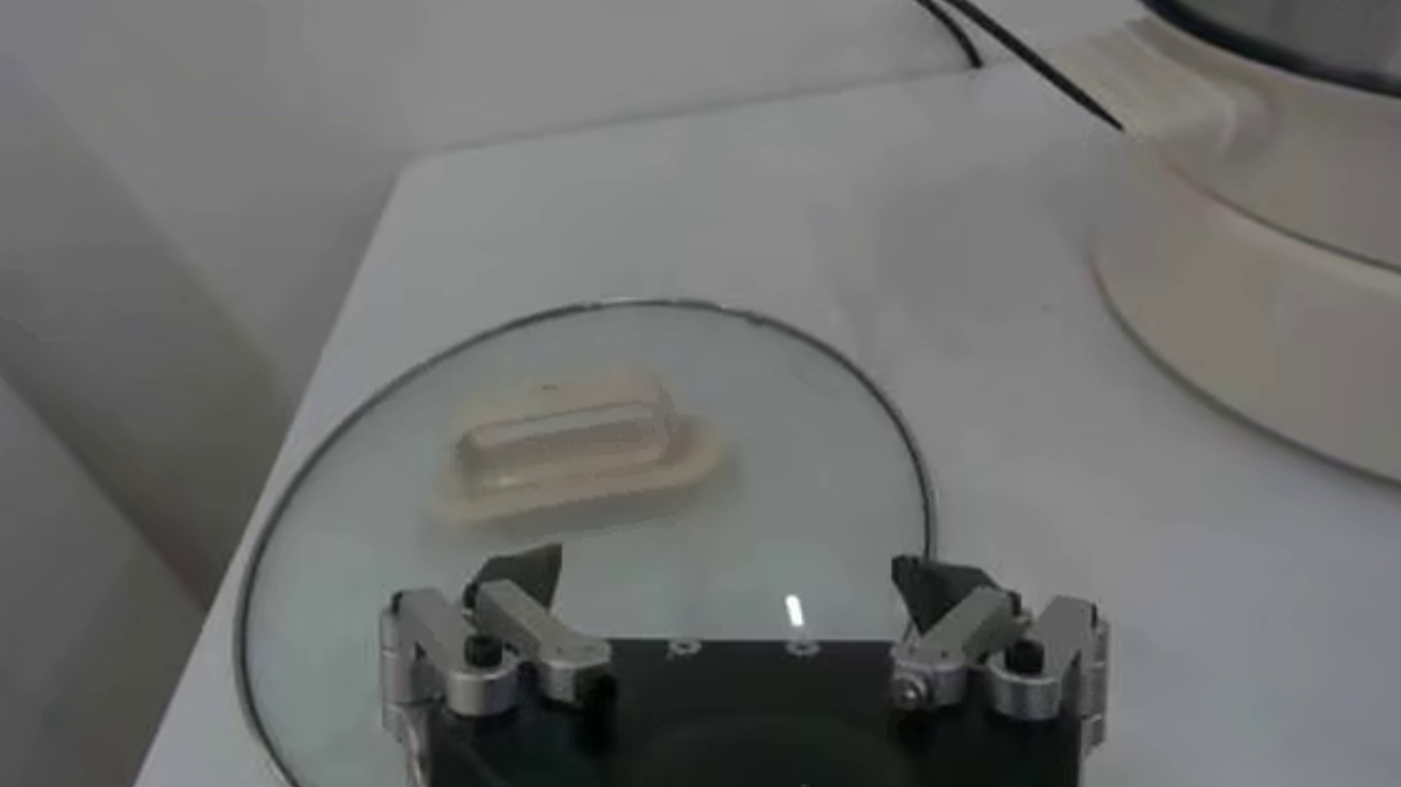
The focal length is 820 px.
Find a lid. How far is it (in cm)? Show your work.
Pixel: (658, 433)
Edge pixels: (235, 657), (891, 409)
Size in pixels = sqrt((891 - 235)**2 + (657 - 409)**2) = 701 px
Physical size ~ 26.9 cm
Distance from the camera = focal length * physical size / size in pixels = 820 * 26.9 / 701 = 31.5 cm
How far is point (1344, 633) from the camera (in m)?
0.26
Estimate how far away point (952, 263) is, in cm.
42.9
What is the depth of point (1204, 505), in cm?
29.8
